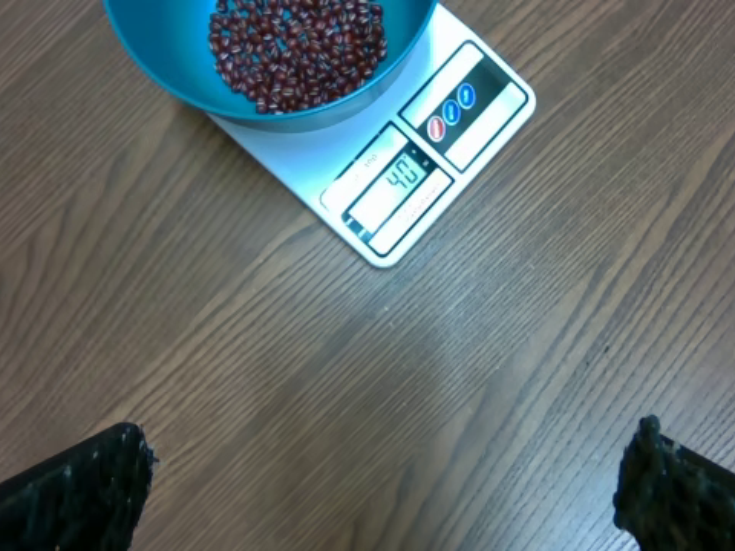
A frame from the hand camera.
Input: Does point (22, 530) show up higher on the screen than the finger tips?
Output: No.
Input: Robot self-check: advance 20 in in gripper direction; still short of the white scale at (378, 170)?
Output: No.
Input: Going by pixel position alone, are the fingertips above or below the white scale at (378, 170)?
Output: Below.
